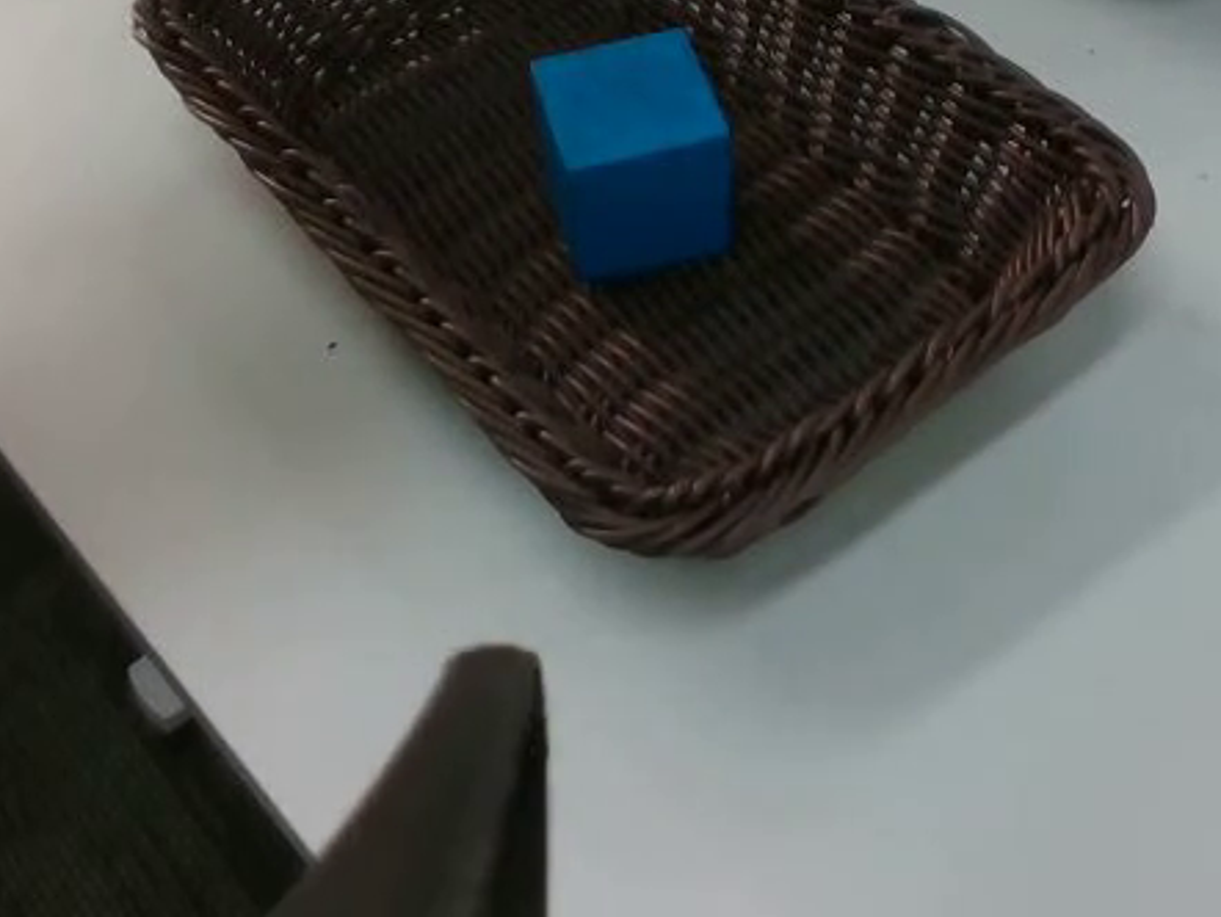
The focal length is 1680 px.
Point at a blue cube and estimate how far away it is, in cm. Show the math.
Position in the image: (636, 128)
Opposite edges: (614, 42), (662, 266)
Size in the image = sqrt((662 - 614)**2 + (266 - 42)**2) = 229 px
Physical size ~ 6.9 cm
Depth = focal length * physical size / size in the image = 1680 * 6.9 / 229 = 50.6 cm
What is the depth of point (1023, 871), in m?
0.394
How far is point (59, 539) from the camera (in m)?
0.478
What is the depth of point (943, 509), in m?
0.462
